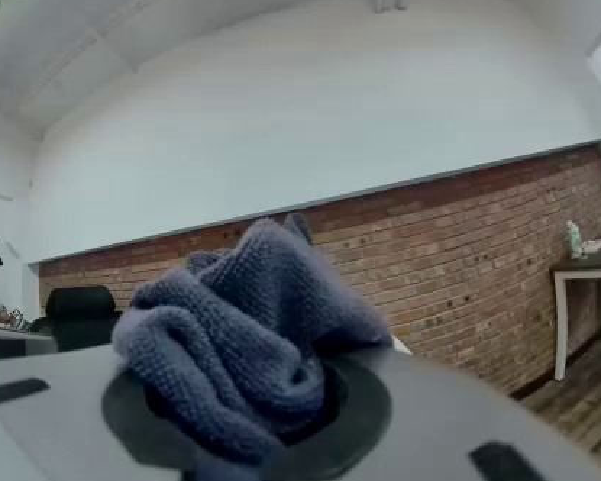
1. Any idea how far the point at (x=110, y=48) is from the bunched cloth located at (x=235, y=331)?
~2.567 m
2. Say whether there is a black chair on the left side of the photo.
yes, there is
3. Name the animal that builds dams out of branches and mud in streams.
a beaver
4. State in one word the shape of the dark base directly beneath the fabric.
round
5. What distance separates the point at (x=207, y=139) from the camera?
~1.147 m
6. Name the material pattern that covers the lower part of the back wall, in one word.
brick
